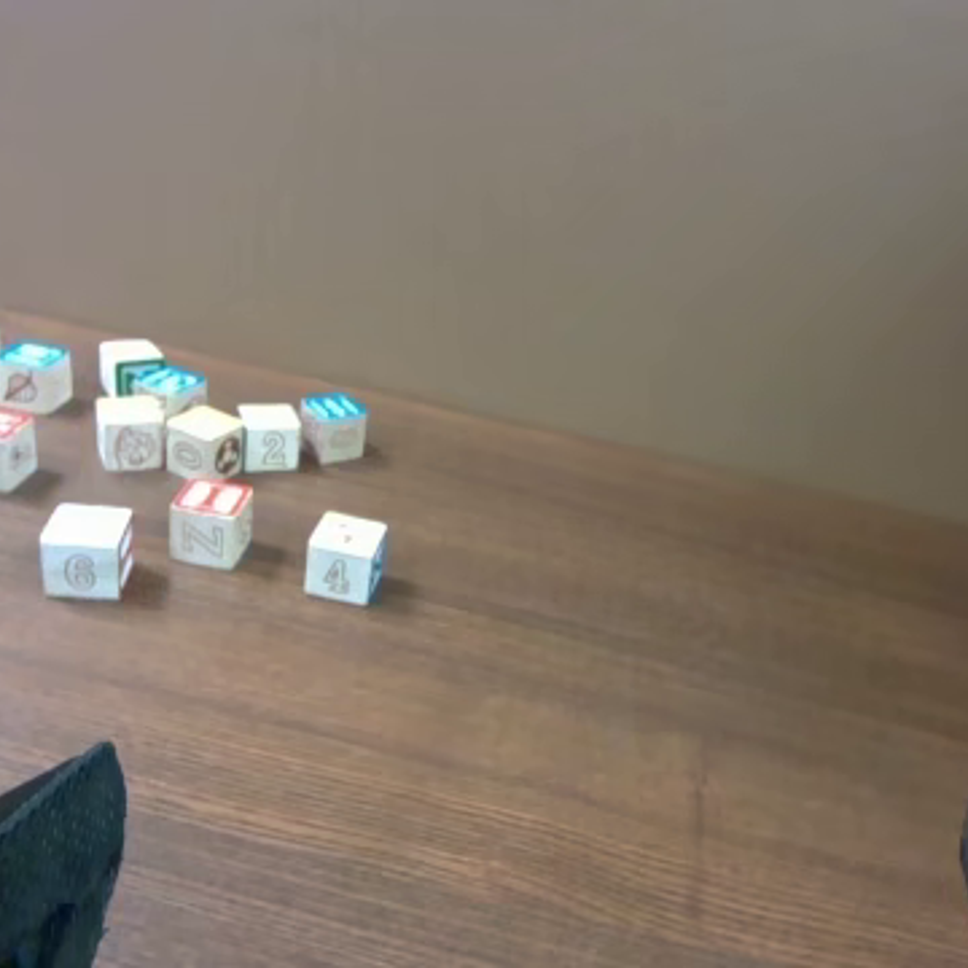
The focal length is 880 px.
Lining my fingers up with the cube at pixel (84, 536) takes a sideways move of 7.7 in left.
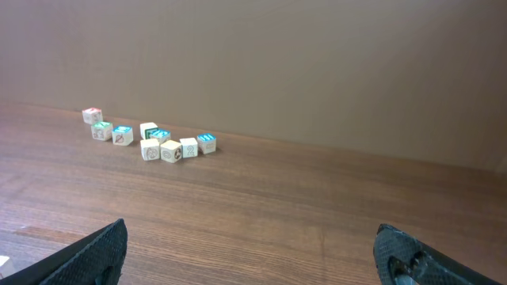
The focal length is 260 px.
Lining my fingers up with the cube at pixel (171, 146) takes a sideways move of 6.0 in left.
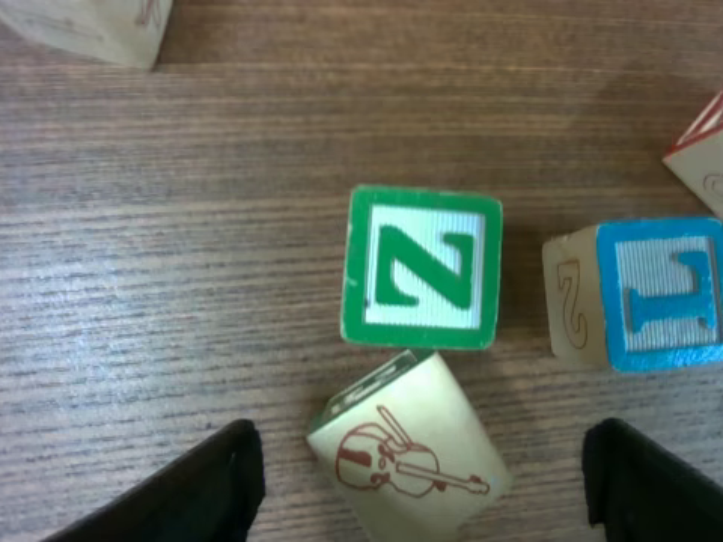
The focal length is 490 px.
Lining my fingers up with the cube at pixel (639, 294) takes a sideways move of 1.7 in right.
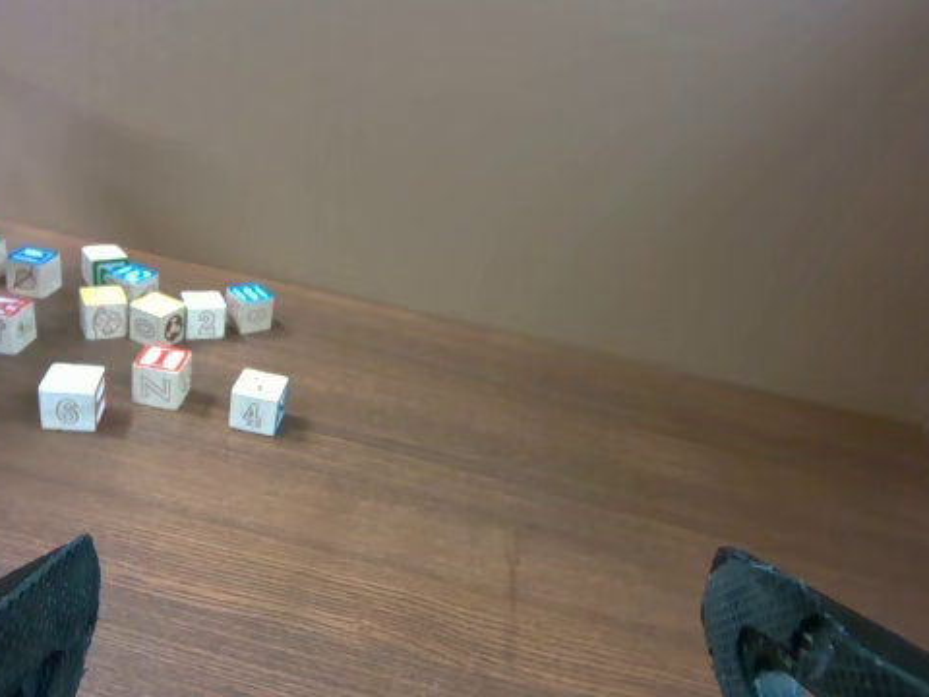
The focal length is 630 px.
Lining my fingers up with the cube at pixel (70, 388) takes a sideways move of 7.7 in left.
